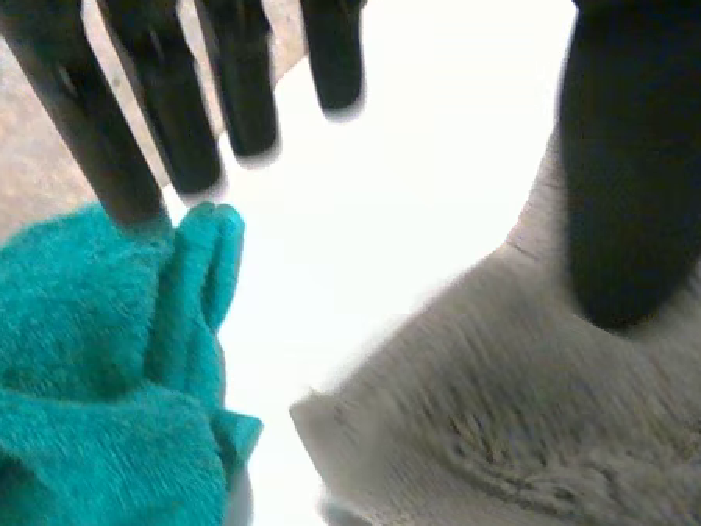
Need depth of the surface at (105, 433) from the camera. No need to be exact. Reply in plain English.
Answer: The depth is 17 cm.
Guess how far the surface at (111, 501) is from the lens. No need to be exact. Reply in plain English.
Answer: The depth is 18 cm.
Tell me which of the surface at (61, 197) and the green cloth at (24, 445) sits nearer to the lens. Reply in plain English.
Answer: The green cloth at (24, 445), by the look of it.
